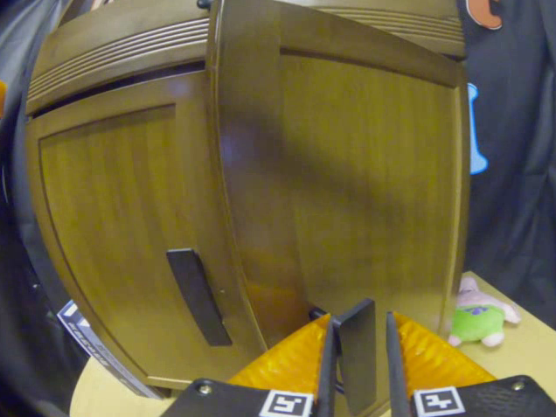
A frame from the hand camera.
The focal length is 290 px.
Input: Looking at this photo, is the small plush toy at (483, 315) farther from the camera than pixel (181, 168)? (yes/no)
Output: yes
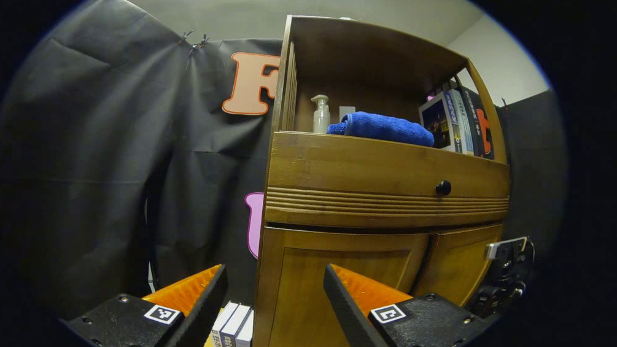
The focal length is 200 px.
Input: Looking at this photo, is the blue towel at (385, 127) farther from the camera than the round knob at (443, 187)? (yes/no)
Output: yes
